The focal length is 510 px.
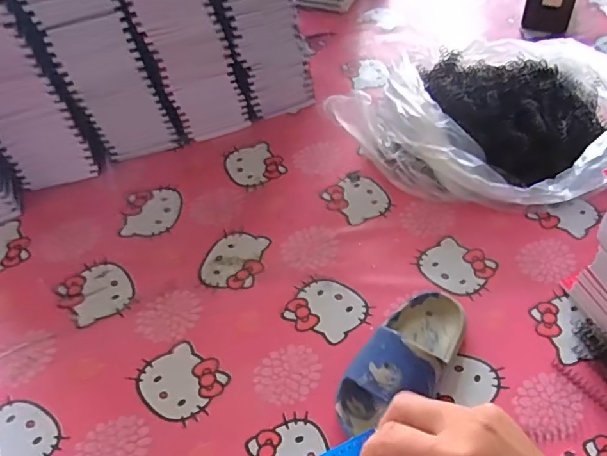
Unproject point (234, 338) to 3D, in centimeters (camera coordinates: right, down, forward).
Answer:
(-7.0, 11.8, 54.7)

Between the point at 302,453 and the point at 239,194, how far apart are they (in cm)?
34.7

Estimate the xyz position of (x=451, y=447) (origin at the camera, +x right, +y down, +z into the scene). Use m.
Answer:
(0.075, 0.112, 0.241)

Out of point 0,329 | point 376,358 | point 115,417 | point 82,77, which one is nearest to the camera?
point 376,358

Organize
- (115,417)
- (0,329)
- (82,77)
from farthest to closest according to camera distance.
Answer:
(82,77) > (0,329) > (115,417)

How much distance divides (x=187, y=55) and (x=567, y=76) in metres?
0.505

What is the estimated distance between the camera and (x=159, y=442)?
0.486 meters

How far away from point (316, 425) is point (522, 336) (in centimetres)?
23.1

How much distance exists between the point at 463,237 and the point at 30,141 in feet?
1.739

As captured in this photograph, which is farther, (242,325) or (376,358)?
(242,325)

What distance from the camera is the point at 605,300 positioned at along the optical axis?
0.472 meters

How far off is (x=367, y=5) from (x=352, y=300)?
65.2cm

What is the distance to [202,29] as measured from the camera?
65.8cm

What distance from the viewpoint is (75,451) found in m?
0.492

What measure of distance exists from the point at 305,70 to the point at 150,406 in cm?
49.0

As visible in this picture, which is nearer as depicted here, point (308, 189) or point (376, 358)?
point (376, 358)

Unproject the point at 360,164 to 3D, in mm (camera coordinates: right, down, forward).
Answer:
(81, -84, 697)

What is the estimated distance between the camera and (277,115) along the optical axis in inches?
30.56

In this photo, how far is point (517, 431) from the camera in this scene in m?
0.270

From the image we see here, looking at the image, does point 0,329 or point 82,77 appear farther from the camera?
point 82,77

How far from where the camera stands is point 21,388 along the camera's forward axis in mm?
545

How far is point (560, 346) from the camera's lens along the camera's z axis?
0.485 meters

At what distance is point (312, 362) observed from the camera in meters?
0.516
